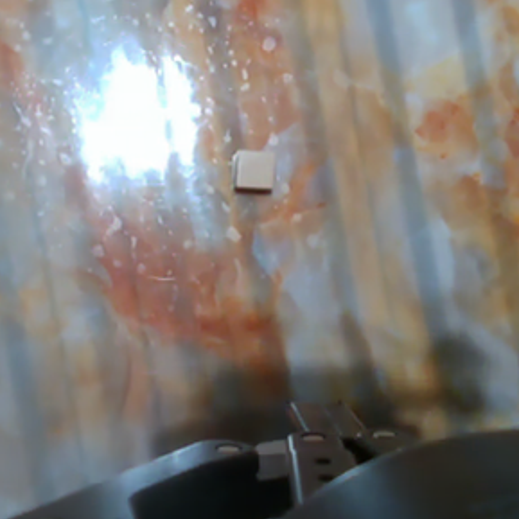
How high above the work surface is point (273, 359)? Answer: 0.0 cm
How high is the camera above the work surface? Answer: 44.2 cm
